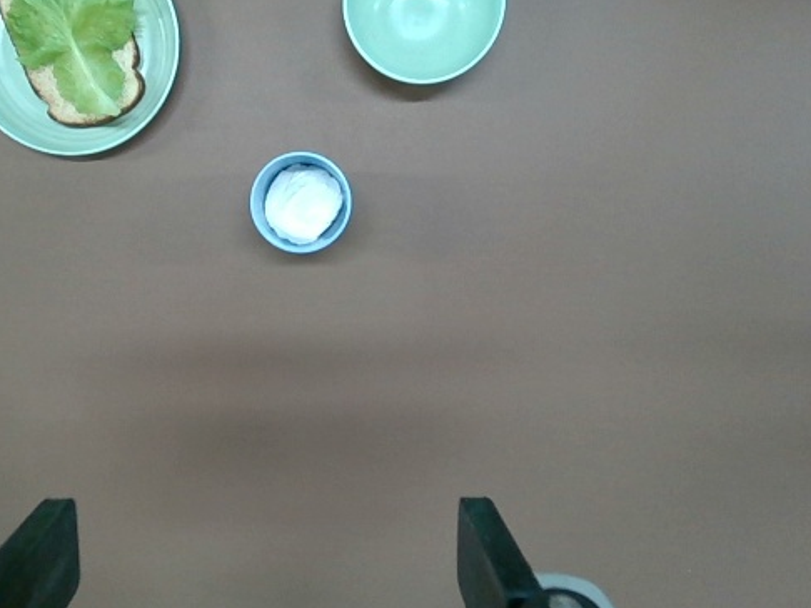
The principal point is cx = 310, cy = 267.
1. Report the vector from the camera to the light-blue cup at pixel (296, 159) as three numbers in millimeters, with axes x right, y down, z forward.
-12, -91, 545
